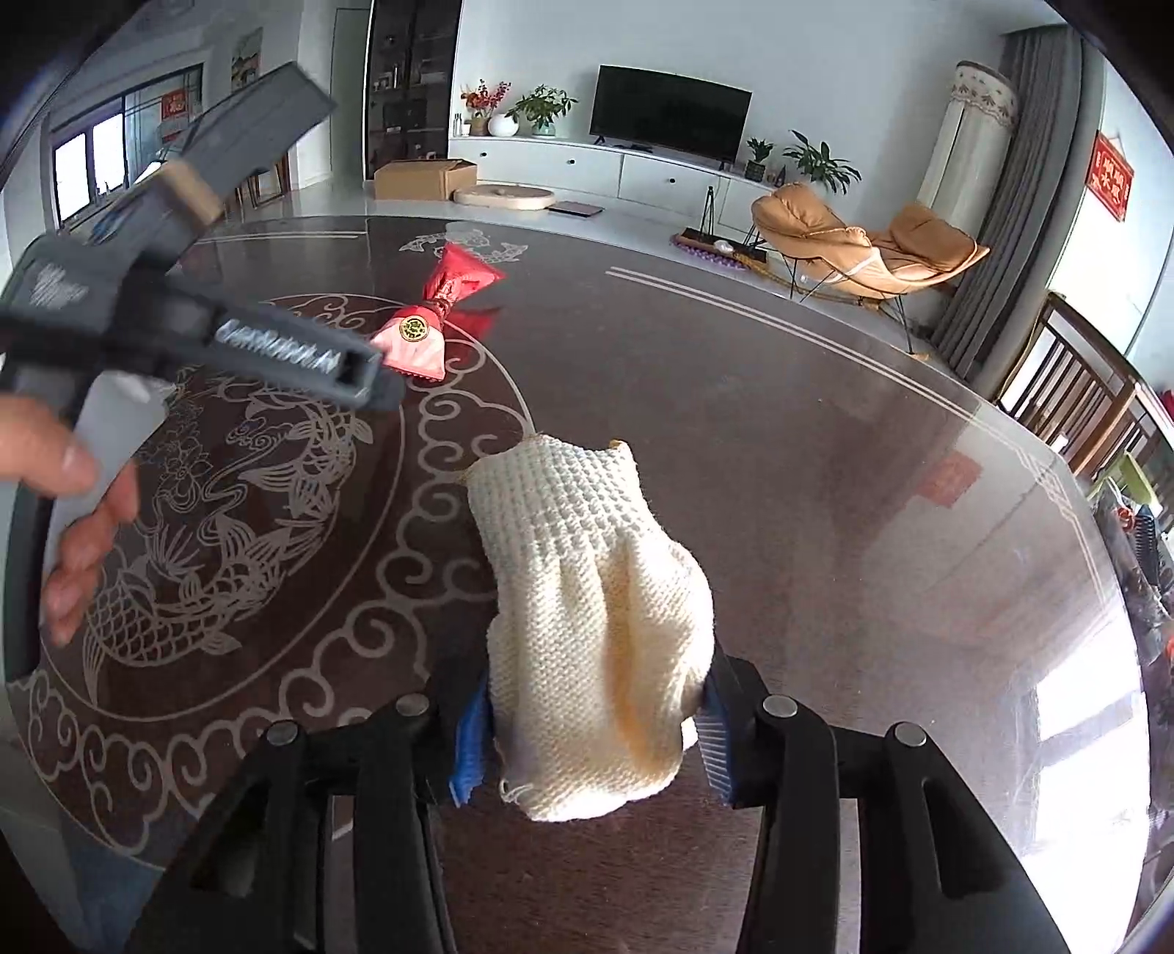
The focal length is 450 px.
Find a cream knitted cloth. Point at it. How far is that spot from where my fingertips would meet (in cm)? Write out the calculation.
Where the fingertips would meet: at (598, 628), depth: about 12.9 cm
Cream knitted cloth: at (601, 634), depth: about 9.6 cm
Ahead = object depth - fingertip depth = 9.6 - 12.9 = -3.3 cm
Right of the fingertips: about 0.0 cm
Down from the fingertips: about -0.8 cm
Straight-line distance = sqrt(ahead^2 + right^2 + down^2) = sqrt((-3.3)^2 + 0.0^2 + (-0.8)^2) = 3.4 cm
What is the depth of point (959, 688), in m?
0.14
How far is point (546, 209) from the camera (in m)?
2.15
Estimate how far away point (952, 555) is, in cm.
18.4
